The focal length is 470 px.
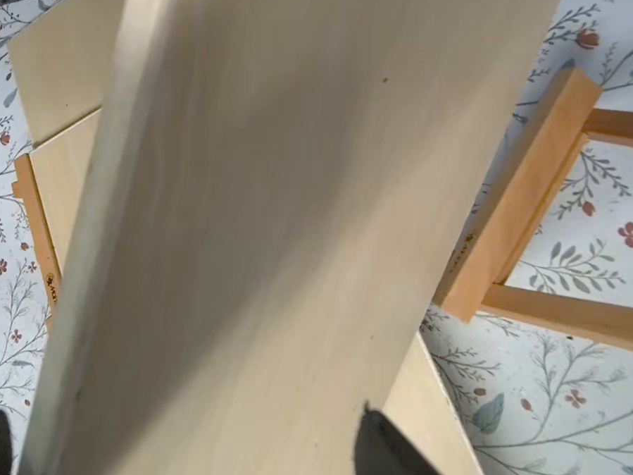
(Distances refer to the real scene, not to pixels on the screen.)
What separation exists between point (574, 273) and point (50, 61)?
1.751ft

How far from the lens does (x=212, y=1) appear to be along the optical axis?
0.198ft

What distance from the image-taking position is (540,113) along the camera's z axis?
40.1 centimetres

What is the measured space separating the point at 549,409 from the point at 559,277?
9.4cm

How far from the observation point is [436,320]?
0.45 metres

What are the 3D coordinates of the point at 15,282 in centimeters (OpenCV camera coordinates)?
(-35.2, 5.5, 50.1)

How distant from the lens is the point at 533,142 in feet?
1.28

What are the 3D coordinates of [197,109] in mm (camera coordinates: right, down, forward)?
(-17, -17, 66)

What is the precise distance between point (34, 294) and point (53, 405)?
516 mm

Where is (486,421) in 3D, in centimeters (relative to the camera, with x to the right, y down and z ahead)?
(12.5, 13.1, 44.5)

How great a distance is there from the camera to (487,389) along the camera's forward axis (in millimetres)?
446

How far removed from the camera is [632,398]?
43.6 centimetres

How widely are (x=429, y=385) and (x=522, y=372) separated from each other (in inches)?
3.46

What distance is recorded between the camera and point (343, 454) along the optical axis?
256 millimetres

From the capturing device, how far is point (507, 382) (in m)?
0.45

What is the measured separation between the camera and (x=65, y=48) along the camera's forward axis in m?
0.47

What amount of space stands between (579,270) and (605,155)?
87 mm
